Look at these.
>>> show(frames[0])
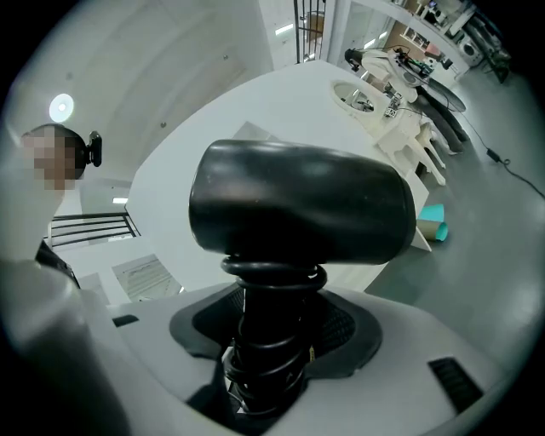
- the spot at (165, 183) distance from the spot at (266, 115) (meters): 1.66
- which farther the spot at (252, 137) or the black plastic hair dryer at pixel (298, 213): spot at (252, 137)
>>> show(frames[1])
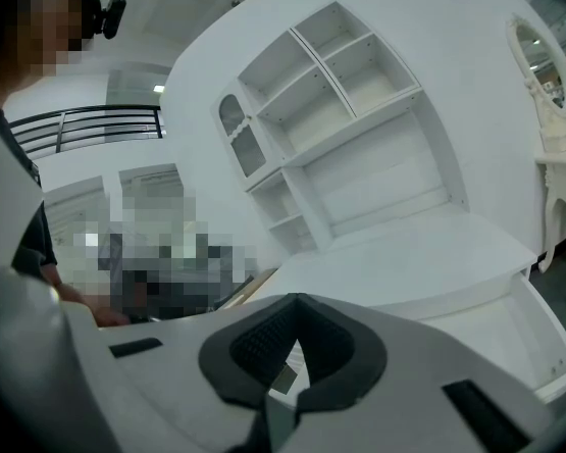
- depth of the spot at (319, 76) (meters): 0.52
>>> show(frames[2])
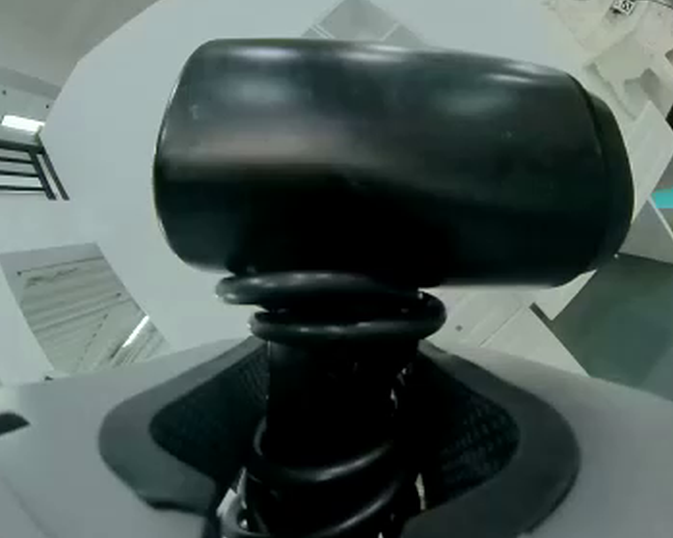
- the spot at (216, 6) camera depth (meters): 1.29
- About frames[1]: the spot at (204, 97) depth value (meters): 1.16
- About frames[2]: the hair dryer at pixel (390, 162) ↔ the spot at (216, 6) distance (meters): 2.17
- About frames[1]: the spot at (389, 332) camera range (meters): 0.05
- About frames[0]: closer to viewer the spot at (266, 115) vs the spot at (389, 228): spot at (389, 228)
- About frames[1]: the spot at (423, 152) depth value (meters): 0.52
